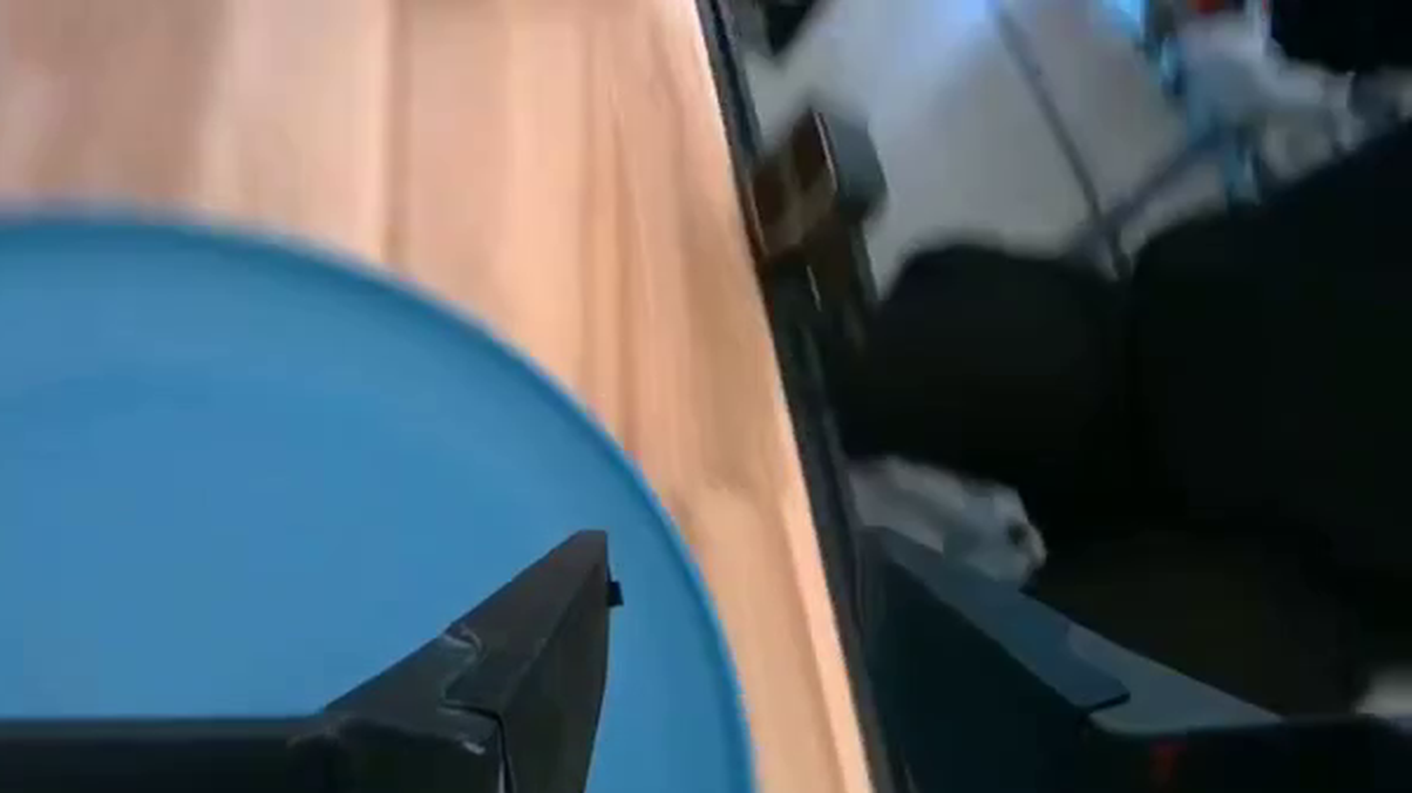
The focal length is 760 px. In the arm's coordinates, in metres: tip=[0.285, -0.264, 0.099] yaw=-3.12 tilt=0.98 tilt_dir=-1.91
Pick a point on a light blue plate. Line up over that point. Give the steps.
Light blue plate: at (247, 465)
Where the gripper would land: (516, 699)
Error right in the image ≈ -0.073 m
Error up in the image ≈ 0.047 m
Image right, in the arm's axes = (cos(yaw), sin(yaw)) = (cos(-3.12), sin(-3.12)) = (-1.000, -0.022)
Image up, in the arm's axes = (-sin(yaw), cos(yaw)) = (0.022, -1.000)
Move = error right × image right + error up × image up = -0.073 × (-1.000, -0.022) + 0.047 × (0.022, -1.000) = (0.074, -0.045) m
New position = tip + move = (0.285, -0.264) + (0.074, -0.045) = (0.359, -0.309) m
Length of the move = √(0.074² + (-0.045)²) = 0.087 m
Already lined up (within 0.02 m)? 0.087 ≥ 0.02, so no
